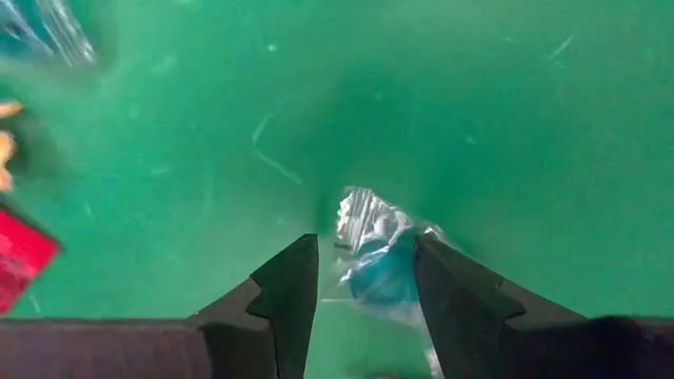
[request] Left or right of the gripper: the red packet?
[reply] left
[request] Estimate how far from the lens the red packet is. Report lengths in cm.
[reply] 13.0
